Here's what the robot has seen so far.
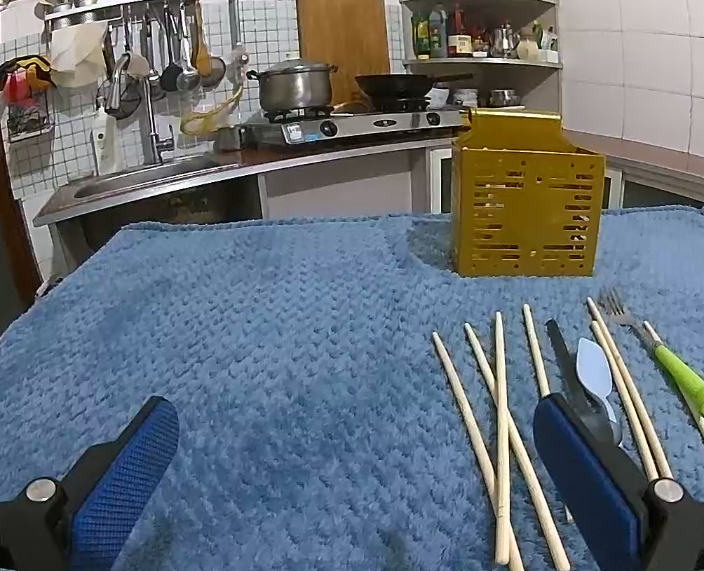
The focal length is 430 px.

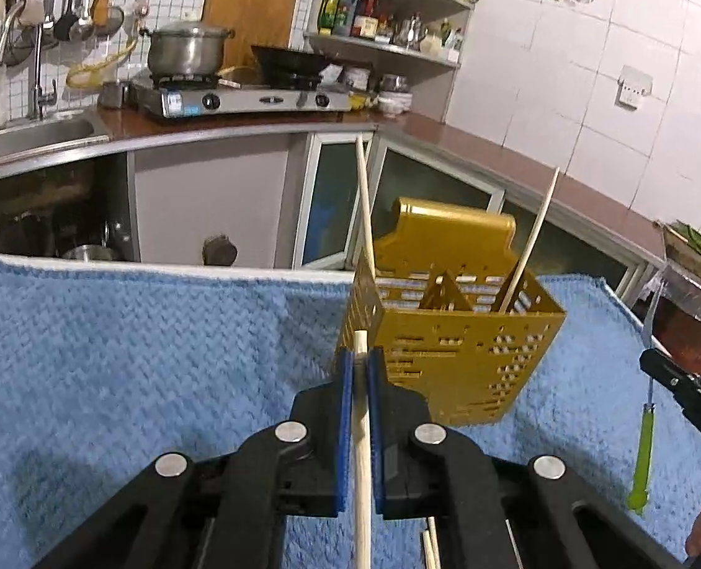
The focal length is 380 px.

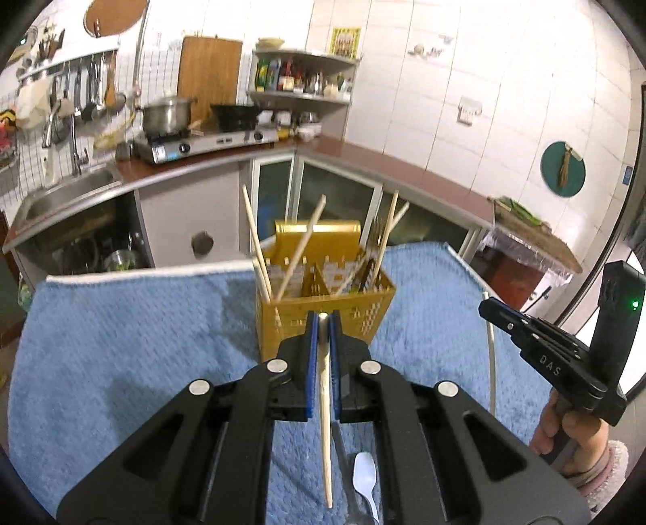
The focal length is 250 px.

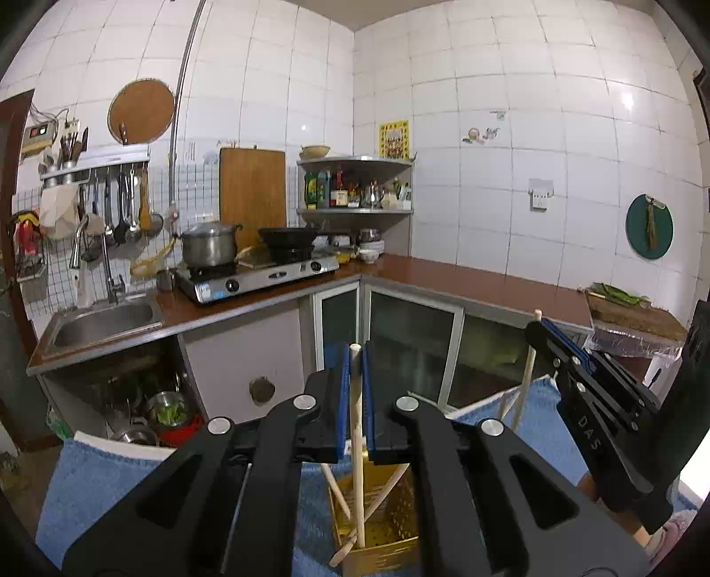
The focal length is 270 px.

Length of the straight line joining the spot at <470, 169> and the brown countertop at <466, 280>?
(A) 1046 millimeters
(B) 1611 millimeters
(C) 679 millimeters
C
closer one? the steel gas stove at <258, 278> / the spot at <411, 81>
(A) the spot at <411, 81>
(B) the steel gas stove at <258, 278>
B
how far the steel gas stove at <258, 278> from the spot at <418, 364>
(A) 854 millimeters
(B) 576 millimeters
A
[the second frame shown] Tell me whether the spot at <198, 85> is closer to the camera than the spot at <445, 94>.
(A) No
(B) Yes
B
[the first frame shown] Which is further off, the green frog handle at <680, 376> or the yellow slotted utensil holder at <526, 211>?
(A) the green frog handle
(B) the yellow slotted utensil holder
B
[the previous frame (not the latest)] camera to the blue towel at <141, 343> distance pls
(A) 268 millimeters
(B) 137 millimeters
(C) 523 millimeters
A
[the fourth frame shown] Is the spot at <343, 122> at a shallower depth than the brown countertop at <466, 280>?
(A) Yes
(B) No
B
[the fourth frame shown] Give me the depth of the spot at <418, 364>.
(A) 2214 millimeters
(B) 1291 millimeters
B
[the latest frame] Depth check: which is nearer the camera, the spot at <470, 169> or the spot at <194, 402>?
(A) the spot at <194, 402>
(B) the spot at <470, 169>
A
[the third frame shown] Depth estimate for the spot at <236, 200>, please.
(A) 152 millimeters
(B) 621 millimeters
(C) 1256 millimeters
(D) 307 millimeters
C
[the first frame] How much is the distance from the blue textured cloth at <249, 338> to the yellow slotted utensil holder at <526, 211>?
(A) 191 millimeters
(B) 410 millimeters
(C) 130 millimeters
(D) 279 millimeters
D
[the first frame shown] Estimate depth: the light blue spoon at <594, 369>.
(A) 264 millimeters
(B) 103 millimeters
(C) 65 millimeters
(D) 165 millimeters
A
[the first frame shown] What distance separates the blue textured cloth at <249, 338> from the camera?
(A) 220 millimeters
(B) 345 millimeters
B
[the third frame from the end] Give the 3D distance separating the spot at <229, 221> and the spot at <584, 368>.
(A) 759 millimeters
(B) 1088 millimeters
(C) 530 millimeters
B
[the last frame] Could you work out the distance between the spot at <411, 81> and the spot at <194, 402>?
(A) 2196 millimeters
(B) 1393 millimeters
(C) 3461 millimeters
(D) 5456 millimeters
A
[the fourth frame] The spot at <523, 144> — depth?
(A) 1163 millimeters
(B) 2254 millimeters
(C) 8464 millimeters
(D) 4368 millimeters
A
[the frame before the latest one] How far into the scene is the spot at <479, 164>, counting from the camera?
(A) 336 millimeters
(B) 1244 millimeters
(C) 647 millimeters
B
